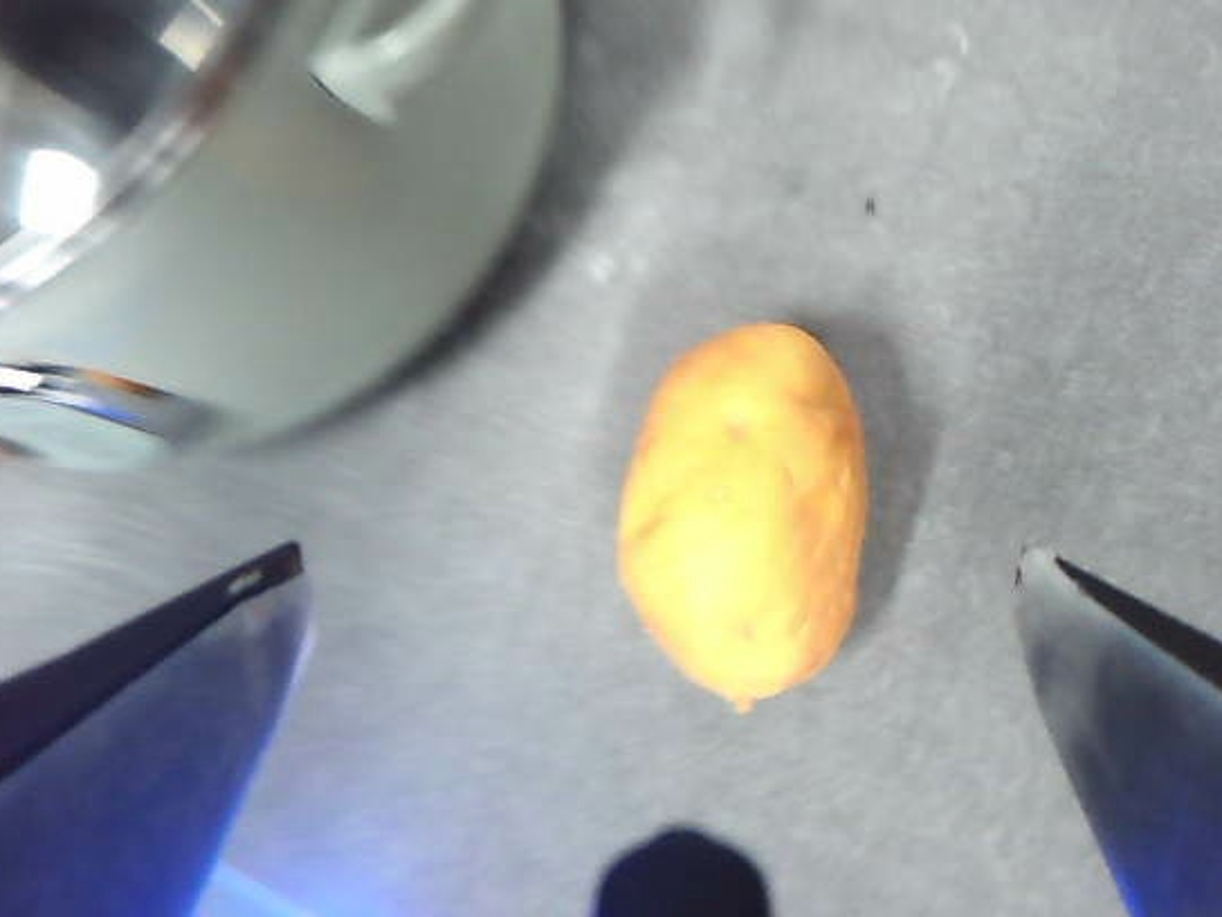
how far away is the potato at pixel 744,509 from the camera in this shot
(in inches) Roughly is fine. 9in
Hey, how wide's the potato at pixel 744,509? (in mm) 62mm
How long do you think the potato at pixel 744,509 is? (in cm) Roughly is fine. 9cm
